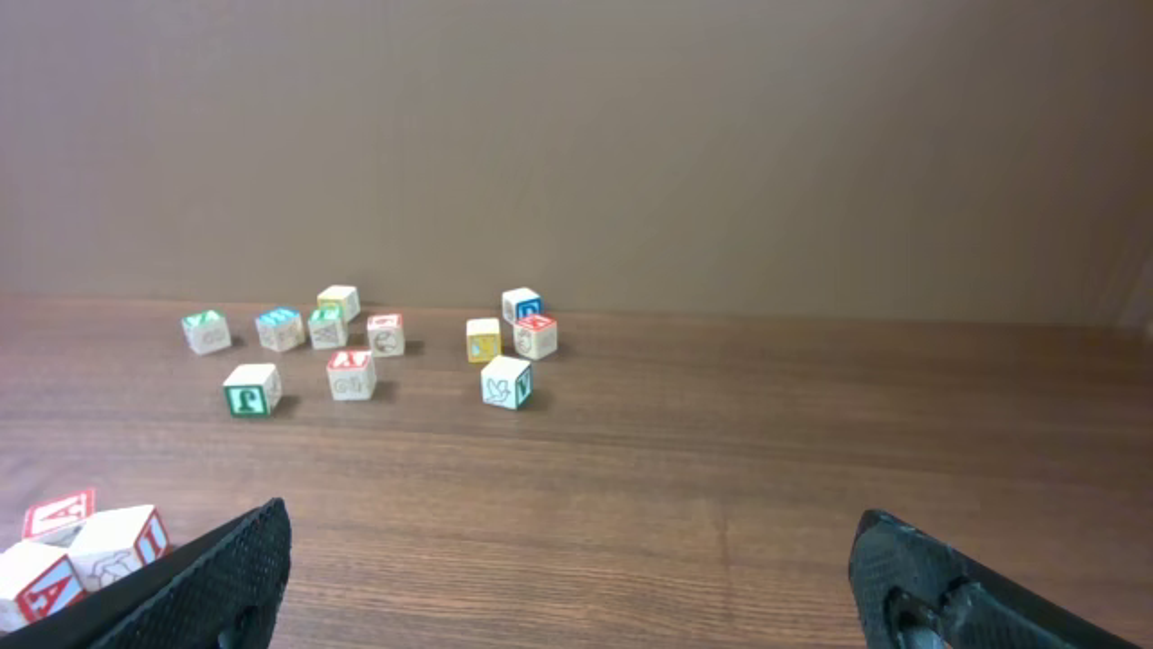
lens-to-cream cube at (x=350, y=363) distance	47.3 centimeters.
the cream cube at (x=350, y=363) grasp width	3.7 centimeters.
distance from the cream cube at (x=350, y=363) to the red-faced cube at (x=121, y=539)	19.8 centimeters.
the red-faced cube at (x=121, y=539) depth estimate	30.0 centimeters.
